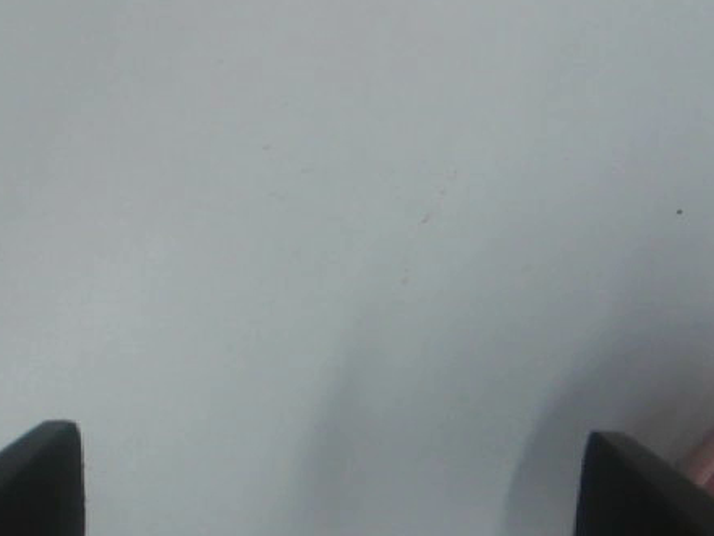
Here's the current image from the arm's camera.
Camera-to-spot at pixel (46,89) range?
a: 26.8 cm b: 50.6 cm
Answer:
a
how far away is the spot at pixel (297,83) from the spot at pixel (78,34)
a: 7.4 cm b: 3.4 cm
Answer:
a
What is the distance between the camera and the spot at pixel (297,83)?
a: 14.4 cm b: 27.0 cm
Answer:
b
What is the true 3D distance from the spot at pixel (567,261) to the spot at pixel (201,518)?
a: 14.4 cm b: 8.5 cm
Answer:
a
